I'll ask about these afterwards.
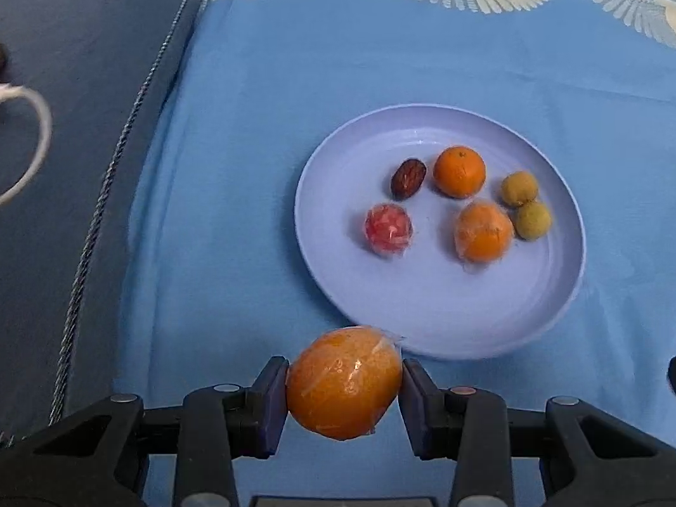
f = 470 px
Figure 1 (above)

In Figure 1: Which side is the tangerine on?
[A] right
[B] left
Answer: A
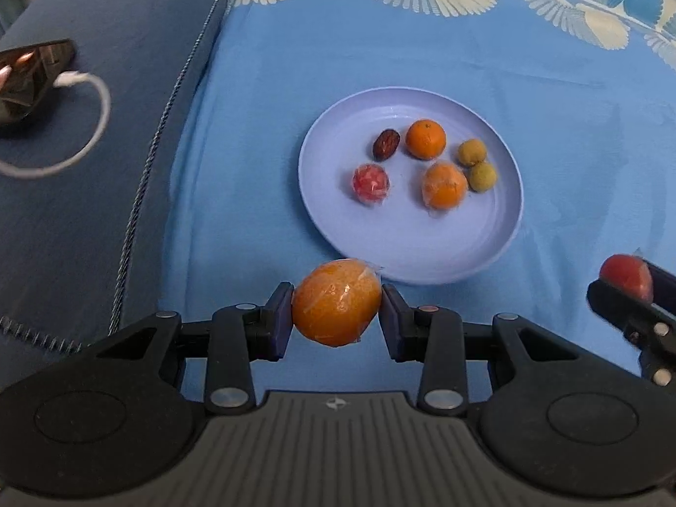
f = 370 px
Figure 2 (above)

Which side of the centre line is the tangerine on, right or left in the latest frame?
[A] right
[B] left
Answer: A
